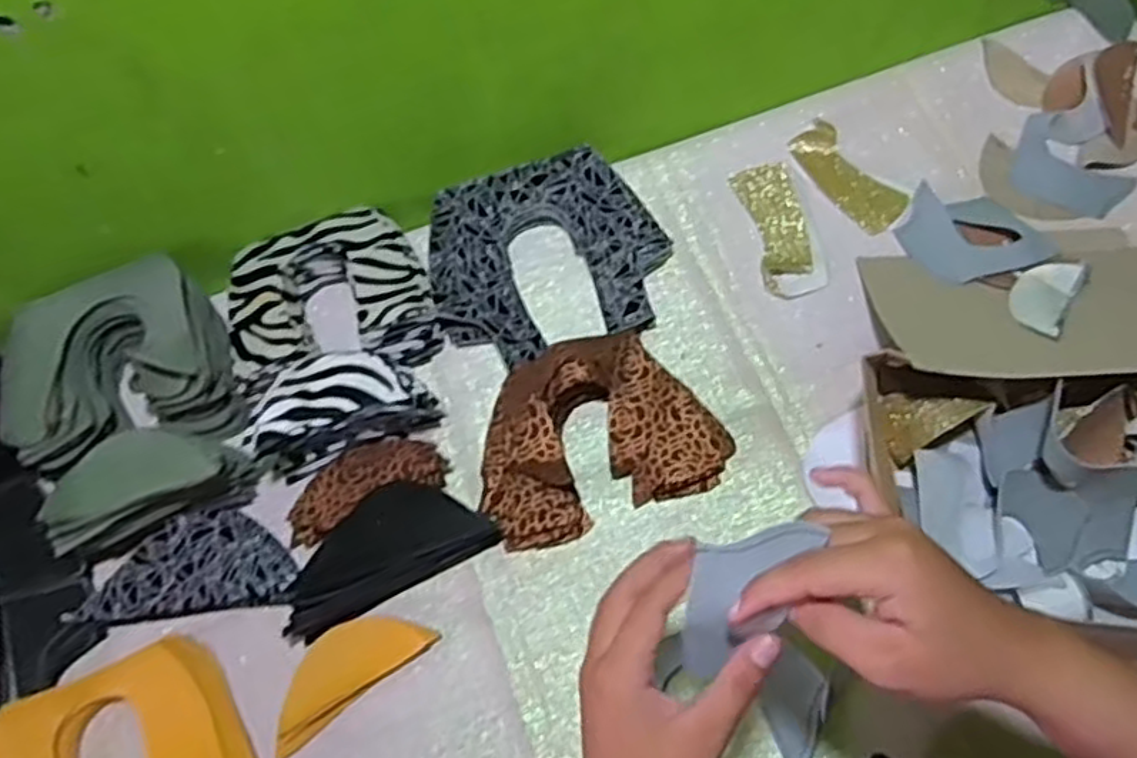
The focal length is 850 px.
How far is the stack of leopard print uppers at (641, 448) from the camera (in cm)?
65.2
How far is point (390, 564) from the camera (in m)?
0.596
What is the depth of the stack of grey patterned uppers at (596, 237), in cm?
72.8
